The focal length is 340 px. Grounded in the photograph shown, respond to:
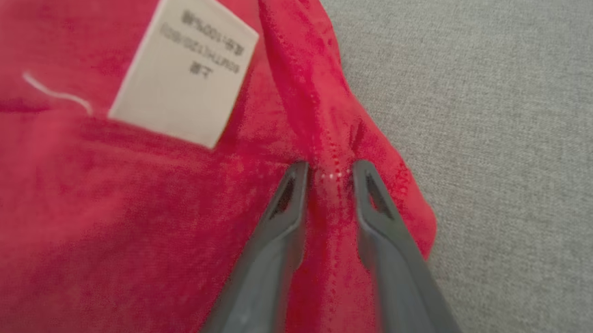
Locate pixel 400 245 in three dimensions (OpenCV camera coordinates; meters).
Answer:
(0.023, 0.018, 0.073)

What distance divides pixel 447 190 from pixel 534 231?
1.26 inches

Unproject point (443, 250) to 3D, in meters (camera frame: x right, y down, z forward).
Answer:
(0.050, 0.029, 0.109)

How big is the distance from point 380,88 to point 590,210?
0.331 feet

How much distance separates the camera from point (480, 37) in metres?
0.167

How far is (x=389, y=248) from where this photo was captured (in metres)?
0.072

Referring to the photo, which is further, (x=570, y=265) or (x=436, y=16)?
(x=436, y=16)

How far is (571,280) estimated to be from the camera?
91 millimetres

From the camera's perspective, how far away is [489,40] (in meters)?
0.163

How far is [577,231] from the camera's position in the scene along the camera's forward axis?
97 mm

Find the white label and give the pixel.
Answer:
(185,60)

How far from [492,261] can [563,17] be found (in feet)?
0.499

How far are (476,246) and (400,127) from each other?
0.061 meters

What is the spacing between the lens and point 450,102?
0.144 m

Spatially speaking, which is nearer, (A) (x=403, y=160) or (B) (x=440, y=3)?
(A) (x=403, y=160)

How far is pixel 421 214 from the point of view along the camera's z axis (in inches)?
4.40

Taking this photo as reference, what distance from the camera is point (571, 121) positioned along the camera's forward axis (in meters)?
0.120

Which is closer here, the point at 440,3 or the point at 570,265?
the point at 570,265
